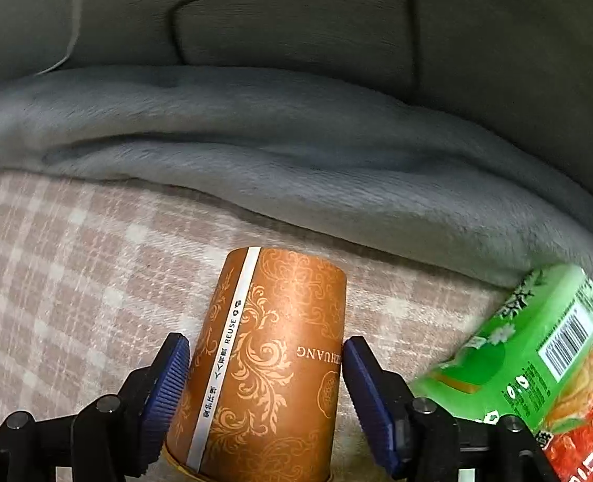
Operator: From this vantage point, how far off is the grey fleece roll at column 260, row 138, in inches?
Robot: 5.2 in.
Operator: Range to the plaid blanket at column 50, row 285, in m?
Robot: 0.152 m.
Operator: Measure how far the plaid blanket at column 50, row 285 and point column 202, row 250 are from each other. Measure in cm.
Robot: 10.2 cm.
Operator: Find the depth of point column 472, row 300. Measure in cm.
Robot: 15.3 cm.
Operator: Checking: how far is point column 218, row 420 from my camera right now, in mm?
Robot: 88 mm.
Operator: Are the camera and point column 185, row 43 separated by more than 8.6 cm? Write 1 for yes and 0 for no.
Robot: 1
